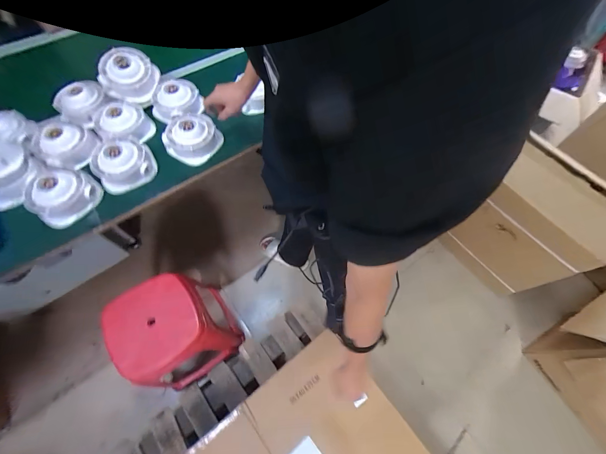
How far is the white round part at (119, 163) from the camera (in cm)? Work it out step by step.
Endpoints: (89, 166), (157, 166)
Real size ≈ 17.6 cm
Apparent size = 157 − 89 = 68 px
Focal length ≈ 270 px
Distance from the camera = focal length × real size / apparent size = 270 × 17.6 / 68 = 69.9 cm
